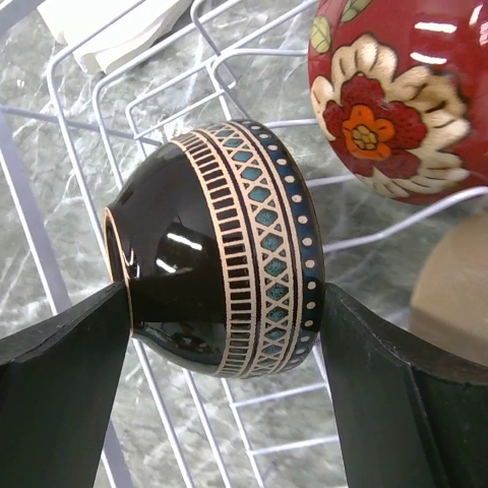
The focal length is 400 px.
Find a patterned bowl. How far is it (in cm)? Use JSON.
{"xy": [211, 254], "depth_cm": 12.9}
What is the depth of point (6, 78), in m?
0.32
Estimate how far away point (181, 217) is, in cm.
13.3
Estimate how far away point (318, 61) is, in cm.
15.4
